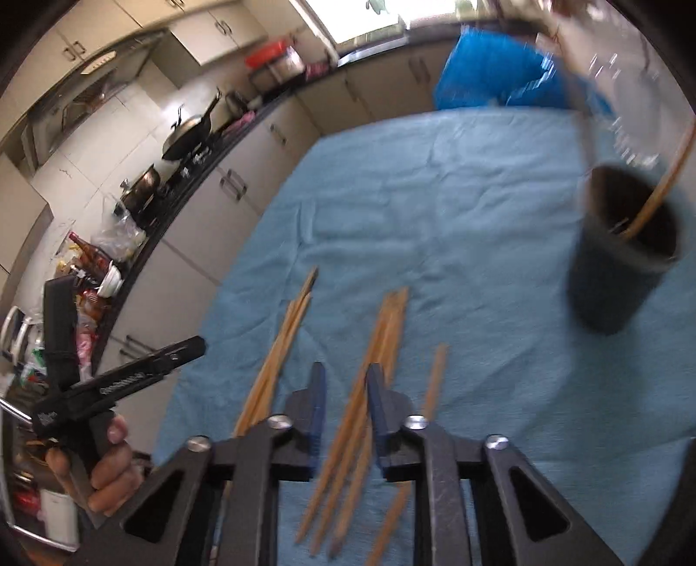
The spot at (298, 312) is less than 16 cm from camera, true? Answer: No
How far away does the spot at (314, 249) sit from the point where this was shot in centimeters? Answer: 32.4 cm
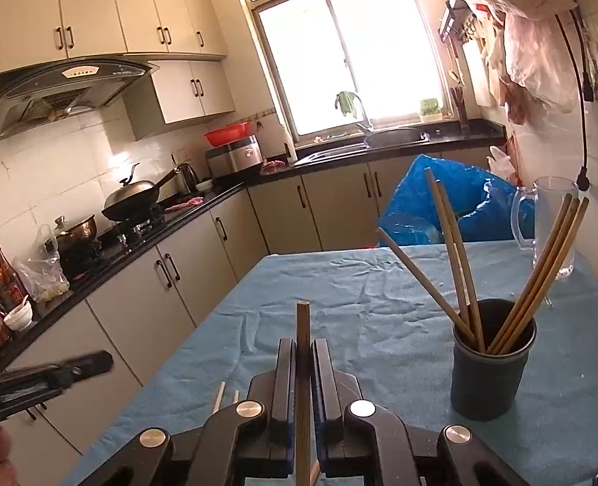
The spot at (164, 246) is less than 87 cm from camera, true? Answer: No
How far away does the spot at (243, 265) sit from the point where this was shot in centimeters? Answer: 171.0 cm
